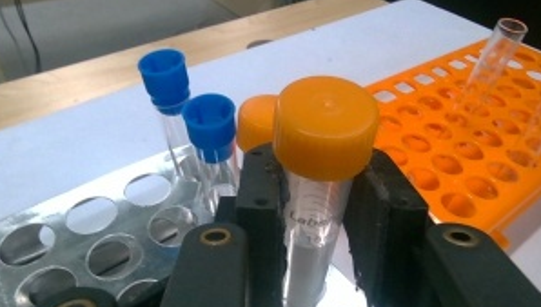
how far is the metal rack at pixel column 69, row 233 from the orange cap at pixel column 325, row 131 in real life
I need it in cm. Number only.
11.2
how far is the spot at pixel column 472, row 108 from the spot at pixel column 57, row 247 in real life
I need it in cm. Number only.
25.0
how far is the spot at pixel column 15, row 29 from the spot at pixel column 160, row 15 in real life
I need it in cm. Number only.
79.0
how far is the spot at pixel column 462, row 142 from the spot at pixel column 333, row 57 in real life
I need it in cm. Number only.
20.4
Tell me the distance from the viewpoint to the orange cap at pixel column 325, row 131. I need it in cm. Number only.
7.6
Camera distance of the metal rack at pixel column 69, row 233 (cm)? Number only.
14.3
is the spot at pixel column 39, row 100 behind the spot at pixel column 160, row 15 depth-wise
Write 1 for yes and 0 for no.
0
Depth-wise, how much farther is the spot at pixel column 333, row 57 than the spot at pixel column 462, row 142 (cm)? Number only.
17.3
